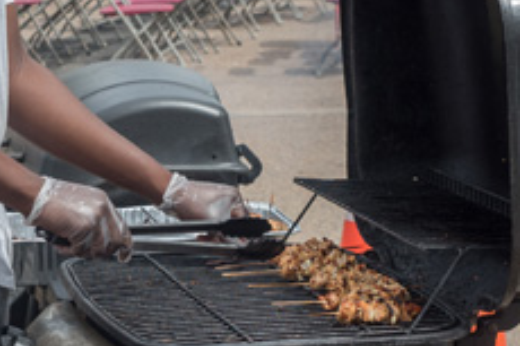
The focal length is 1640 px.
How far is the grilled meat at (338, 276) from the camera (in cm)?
257.5
